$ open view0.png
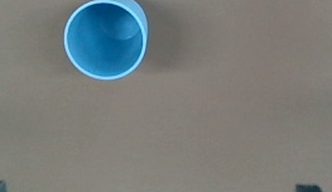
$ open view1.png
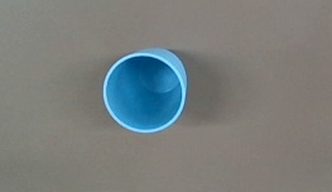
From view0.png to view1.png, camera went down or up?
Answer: up
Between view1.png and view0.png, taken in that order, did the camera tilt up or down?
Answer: down
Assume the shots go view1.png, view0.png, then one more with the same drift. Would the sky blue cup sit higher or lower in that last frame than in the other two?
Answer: higher
